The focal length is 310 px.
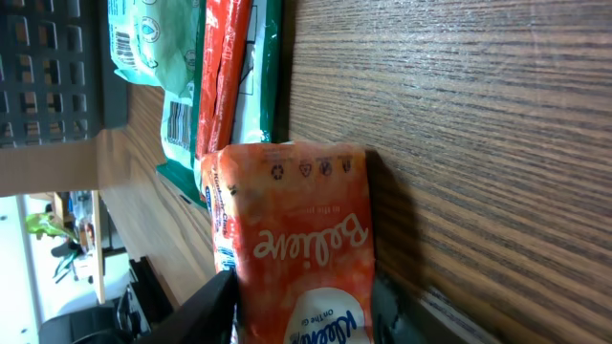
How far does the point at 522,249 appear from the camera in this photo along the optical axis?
0.258 ft

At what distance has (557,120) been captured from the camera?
0.07 meters

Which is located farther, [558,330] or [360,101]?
[360,101]

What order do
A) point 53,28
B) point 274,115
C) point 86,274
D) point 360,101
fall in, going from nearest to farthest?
1. point 360,101
2. point 274,115
3. point 53,28
4. point 86,274

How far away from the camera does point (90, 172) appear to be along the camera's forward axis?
665 mm

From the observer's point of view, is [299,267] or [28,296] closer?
[299,267]

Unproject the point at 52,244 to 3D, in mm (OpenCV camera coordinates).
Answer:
(-1682, 489, 2058)

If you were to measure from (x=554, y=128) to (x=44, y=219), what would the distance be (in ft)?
7.43

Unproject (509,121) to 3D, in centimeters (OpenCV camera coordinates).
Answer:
(5.2, -1.3, 7.8)

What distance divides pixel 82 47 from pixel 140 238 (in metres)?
0.24

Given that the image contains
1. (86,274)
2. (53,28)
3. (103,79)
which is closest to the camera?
(53,28)

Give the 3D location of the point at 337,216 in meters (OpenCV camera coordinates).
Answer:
(0.011, 0.014, 0.098)

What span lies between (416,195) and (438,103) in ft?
0.10

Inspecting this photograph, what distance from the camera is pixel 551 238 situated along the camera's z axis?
0.07 m

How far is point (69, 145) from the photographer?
0.63m

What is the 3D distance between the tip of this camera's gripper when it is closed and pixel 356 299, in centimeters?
1.9

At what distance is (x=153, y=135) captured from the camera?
0.32m

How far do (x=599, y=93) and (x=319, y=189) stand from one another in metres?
0.07

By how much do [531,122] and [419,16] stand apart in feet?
0.15

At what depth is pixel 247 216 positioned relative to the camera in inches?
3.37

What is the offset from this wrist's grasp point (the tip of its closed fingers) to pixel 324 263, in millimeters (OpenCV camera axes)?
(7, -7, 0)

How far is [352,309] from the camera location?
99mm

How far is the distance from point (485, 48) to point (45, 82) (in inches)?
16.31

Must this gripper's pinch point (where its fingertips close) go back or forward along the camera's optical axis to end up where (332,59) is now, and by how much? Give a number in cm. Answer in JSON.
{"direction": "forward", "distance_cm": 2.7}

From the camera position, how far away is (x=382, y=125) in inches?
4.22

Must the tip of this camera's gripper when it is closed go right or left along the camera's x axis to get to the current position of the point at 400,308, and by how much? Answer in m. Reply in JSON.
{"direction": "right", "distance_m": 0.022}

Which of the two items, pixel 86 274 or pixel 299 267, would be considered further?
pixel 86 274
